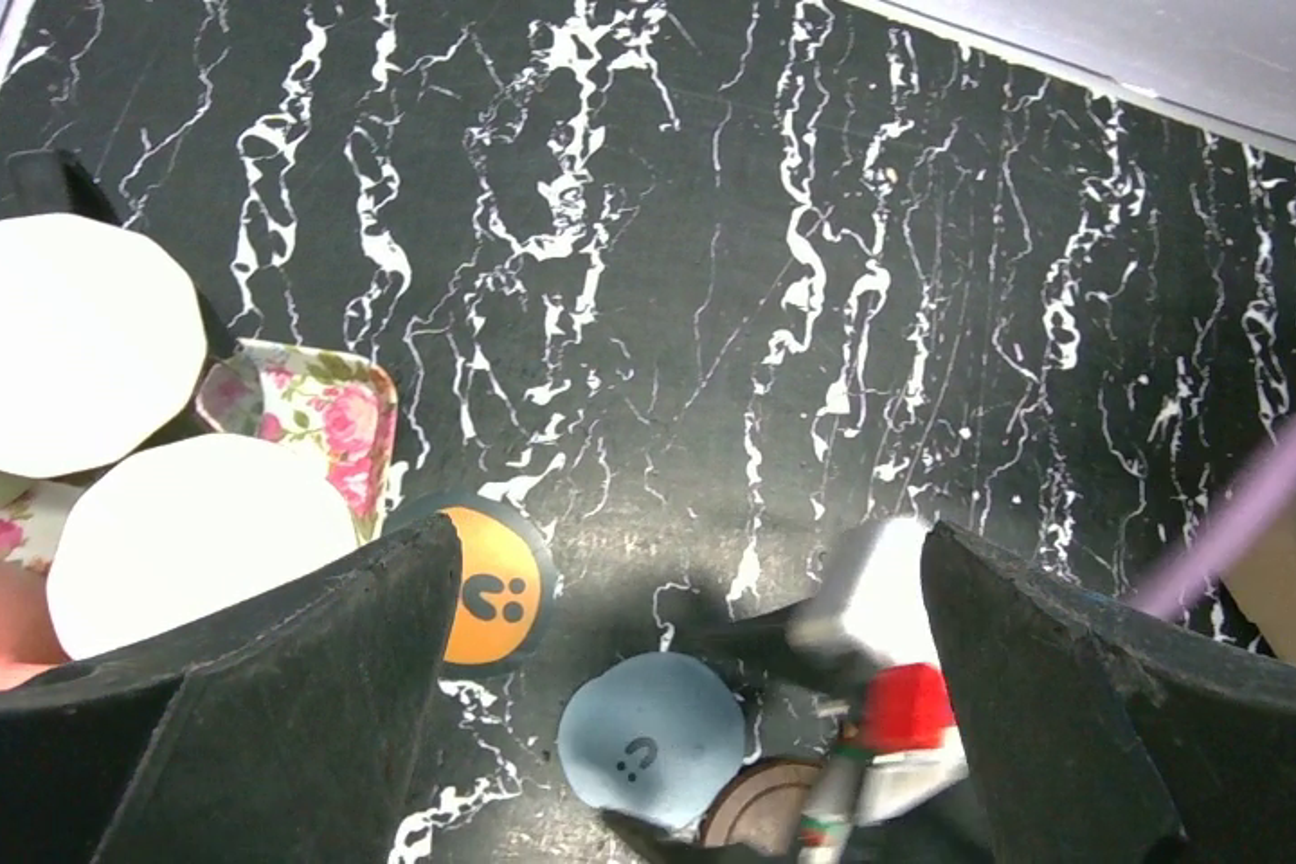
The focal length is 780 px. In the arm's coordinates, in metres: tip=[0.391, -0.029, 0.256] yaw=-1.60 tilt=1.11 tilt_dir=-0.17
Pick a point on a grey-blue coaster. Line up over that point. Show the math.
Grey-blue coaster: pixel (654, 729)
Where the gripper would land: (563, 576)
Error right in the image: about 0.046 m
Error up in the image: about -0.073 m
Image right, in the arm's axes = (cos(yaw), sin(yaw)) = (cos(-1.60), sin(-1.60)) = (-0.029, -1.000)
Image up, in the arm's axes = (-sin(yaw), cos(yaw)) = (1.000, -0.029)
Move = error right * image right + error up * image up = 0.046 * (-0.029, -1.000) + (-0.073) * (1.000, -0.029) = (-0.074, -0.044) m
New position = tip + move = (0.391, -0.029) + (-0.074, -0.044) = (0.317, -0.073) m
Length of the move = sqrt((-0.074)^2 + (-0.044)^2) = 0.086 m
Lined up before the move (within 0.02 m)? 0.086 >= 0.02, so no
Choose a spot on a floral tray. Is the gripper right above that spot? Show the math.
Floral tray: pixel (330, 395)
Where the gripper would land: (563, 576)
Error right in the image: about -0.110 m
Error up in the image: about 0.081 m
Image right, in the arm's axes = (cos(yaw), sin(yaw)) = (cos(-1.60), sin(-1.60)) = (-0.029, -1.000)
Image up, in the arm's axes = (-sin(yaw), cos(yaw)) = (1.000, -0.029)
Move = error right * image right + error up * image up = -0.110 * (-0.029, -1.000) + 0.081 * (1.000, -0.029) = (0.084, 0.108) m
New position = tip + move = (0.391, -0.029) + (0.084, 0.108) = (0.475, 0.079) m
Length of the move = sqrt(0.084^2 + 0.108^2) = 0.137 m
Lined up (within 0.02 m)? 0.137 >= 0.02, so no
